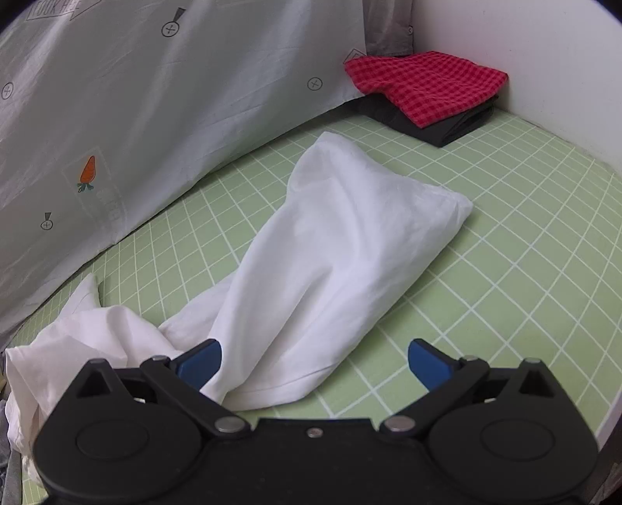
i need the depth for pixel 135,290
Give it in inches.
14.1 inches
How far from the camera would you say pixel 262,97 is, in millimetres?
434 millimetres
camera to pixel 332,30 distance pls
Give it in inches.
15.2 inches
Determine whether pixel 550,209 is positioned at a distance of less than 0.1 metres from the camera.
No
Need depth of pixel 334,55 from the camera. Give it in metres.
0.428 metres
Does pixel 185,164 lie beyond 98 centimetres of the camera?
No
